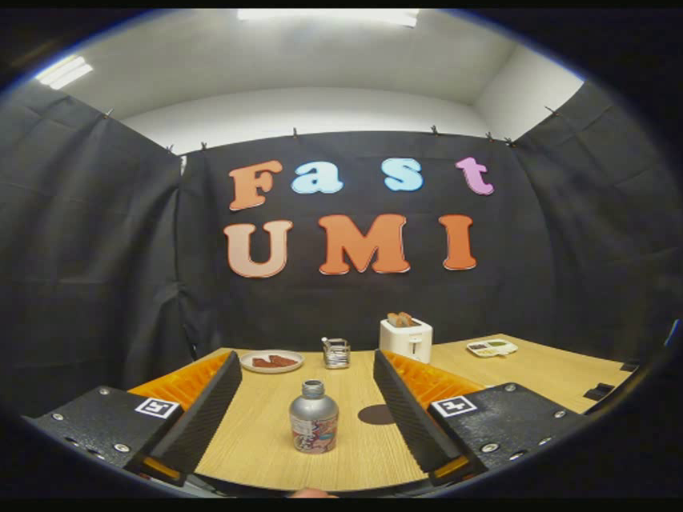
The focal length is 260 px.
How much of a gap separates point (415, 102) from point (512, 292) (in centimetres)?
161.2

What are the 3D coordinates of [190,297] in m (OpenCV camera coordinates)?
(-0.658, 0.207, 1.001)

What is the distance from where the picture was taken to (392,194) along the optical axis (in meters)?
1.04

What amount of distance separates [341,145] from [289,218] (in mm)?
451

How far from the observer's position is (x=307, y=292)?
3.325 feet

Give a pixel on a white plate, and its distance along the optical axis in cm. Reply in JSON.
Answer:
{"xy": [271, 362], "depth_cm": 78.1}

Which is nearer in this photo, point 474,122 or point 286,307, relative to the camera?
point 286,307

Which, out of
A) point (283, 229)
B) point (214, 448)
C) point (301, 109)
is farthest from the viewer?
point (301, 109)

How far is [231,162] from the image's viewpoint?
1092mm

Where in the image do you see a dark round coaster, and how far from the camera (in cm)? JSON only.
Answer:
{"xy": [375, 414], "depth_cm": 45.4}

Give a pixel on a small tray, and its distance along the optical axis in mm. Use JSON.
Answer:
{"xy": [491, 348], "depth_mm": 785}

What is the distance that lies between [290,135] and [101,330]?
1.24 m

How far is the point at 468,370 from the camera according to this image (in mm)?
652

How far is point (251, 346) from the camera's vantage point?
1010 mm

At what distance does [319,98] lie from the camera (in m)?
1.53

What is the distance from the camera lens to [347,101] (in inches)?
60.71

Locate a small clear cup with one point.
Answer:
[336, 353]

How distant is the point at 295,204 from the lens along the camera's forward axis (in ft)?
3.45

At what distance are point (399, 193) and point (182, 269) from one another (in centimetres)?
101.4

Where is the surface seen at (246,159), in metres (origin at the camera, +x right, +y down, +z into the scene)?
(-0.426, -0.524, 1.089)

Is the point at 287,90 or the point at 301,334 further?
the point at 287,90

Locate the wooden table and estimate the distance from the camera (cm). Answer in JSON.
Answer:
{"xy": [262, 438], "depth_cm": 34.8}

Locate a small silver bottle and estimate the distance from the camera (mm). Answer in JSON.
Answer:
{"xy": [313, 418], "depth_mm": 312}
